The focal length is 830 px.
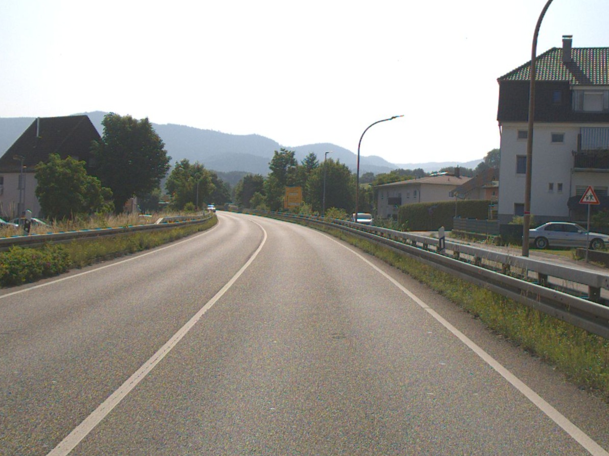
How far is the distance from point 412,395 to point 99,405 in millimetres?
2552

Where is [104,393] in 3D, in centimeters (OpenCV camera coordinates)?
(-168, 133, 707)

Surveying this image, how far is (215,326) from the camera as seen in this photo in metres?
11.2

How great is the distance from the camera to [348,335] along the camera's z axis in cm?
1041

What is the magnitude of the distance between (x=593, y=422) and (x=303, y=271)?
15.1 m

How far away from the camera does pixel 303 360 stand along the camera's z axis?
341 inches

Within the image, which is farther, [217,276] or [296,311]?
[217,276]

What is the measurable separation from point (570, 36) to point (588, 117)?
22.6 ft

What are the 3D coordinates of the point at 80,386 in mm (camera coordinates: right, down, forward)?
(-1989, 1344, 7457)

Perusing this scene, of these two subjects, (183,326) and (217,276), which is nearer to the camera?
(183,326)

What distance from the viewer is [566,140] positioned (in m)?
54.5

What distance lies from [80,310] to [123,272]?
302 inches

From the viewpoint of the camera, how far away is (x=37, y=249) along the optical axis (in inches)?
791

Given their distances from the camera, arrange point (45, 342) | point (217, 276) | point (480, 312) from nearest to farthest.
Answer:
point (45, 342), point (480, 312), point (217, 276)

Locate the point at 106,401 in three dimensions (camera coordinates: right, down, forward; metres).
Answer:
(-1.58, 1.33, 6.72)

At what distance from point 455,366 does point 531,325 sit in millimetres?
2511

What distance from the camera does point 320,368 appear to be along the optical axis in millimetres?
8290

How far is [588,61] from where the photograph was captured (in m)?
57.1

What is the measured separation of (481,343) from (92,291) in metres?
8.70

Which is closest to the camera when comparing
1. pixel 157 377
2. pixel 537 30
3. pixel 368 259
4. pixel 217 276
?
pixel 157 377

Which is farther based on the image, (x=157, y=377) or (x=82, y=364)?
(x=82, y=364)

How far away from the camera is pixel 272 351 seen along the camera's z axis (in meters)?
9.22

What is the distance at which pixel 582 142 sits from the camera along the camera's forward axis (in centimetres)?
5296
